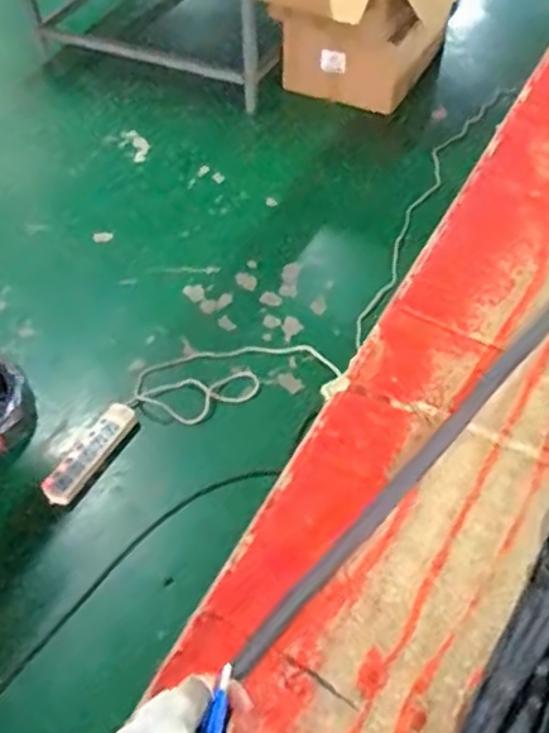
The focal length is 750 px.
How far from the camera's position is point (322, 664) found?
834mm

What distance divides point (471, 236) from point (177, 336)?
1036 millimetres

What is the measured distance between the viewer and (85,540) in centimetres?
174.5

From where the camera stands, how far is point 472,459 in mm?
987

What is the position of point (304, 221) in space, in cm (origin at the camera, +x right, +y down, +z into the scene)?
(9.6, -46.6, 237.7)

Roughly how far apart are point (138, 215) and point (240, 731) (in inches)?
79.21

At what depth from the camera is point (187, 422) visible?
6.354 feet

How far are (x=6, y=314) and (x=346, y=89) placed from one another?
57.50 inches

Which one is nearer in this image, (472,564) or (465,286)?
(472,564)

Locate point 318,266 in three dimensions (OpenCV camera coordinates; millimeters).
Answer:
(134, -312, 2292)

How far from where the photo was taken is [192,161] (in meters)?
2.574

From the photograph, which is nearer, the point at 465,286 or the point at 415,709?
the point at 415,709

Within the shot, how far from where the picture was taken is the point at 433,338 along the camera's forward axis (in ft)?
3.713

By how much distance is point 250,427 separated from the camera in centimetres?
190.9

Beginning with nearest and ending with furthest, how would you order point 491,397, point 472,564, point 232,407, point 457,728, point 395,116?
point 457,728 < point 472,564 < point 491,397 < point 232,407 < point 395,116

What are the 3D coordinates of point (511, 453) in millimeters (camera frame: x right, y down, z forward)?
(309, 109, 997)

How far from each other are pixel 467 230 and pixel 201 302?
1.019 meters

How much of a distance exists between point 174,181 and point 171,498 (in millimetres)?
1218

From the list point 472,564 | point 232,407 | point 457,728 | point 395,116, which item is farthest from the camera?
point 395,116

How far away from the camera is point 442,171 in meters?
2.511

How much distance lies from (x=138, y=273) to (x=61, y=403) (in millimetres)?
469

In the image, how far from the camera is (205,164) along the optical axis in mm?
2551
